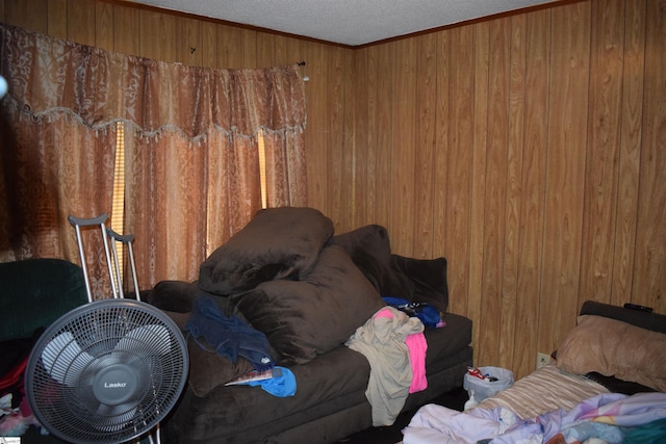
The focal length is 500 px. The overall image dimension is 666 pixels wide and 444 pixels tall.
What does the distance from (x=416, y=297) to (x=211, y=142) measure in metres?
1.79

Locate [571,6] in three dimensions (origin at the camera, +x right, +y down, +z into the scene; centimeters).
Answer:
(136, -123, 285)

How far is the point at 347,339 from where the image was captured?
2869mm

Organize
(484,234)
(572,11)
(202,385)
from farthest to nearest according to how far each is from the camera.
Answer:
(484,234) > (572,11) > (202,385)

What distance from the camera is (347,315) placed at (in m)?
2.84

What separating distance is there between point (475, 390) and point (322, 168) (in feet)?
6.57

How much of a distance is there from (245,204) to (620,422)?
8.29ft

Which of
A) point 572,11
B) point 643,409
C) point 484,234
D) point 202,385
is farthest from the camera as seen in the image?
point 484,234

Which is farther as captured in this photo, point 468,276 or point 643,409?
point 468,276

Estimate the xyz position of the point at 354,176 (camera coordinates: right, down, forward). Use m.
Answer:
(0.18, -0.39, 4.23)

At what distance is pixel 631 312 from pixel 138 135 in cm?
294

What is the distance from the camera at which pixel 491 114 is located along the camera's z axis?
3270 mm

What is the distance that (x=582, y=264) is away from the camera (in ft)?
9.50

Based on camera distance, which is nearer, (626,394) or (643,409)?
(643,409)

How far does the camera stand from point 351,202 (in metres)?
4.27

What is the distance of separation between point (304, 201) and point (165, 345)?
2387 mm

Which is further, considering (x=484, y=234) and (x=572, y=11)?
(x=484, y=234)

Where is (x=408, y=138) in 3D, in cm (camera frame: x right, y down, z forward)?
(57, -63, 379)

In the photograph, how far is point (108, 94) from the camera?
9.47 ft

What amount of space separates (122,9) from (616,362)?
3.29m

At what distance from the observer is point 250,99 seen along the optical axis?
137 inches

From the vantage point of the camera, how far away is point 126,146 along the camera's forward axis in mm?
2969

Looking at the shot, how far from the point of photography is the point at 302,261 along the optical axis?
9.93 feet
